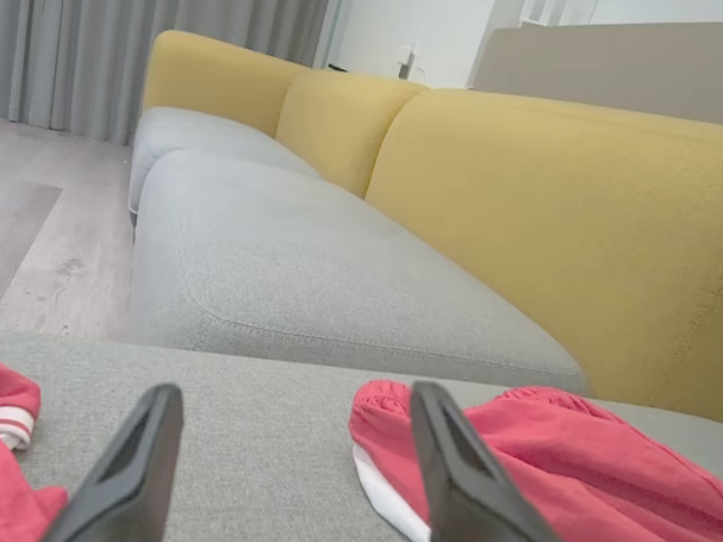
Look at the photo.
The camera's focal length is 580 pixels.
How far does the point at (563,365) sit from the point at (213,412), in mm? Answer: approximately 593 mm
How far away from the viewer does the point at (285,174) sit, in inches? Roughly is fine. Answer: approximately 57 in
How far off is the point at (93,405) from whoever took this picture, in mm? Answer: approximately 292 mm
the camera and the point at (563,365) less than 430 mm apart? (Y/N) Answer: N
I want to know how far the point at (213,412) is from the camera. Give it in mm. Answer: approximately 323 mm
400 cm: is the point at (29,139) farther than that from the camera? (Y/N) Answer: N
